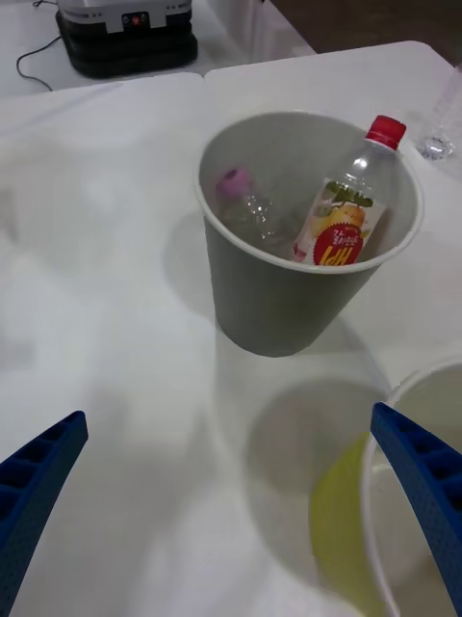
Operator: how about pixel 110,506, is it farther than 600 millimetres from the camera
Robot: No
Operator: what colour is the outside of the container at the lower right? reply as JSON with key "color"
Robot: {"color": "yellow-green"}
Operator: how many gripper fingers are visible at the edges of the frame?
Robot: two
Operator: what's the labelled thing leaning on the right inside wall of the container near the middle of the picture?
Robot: a plastic drink bottle
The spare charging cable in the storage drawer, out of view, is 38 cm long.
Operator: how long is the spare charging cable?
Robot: 38 cm
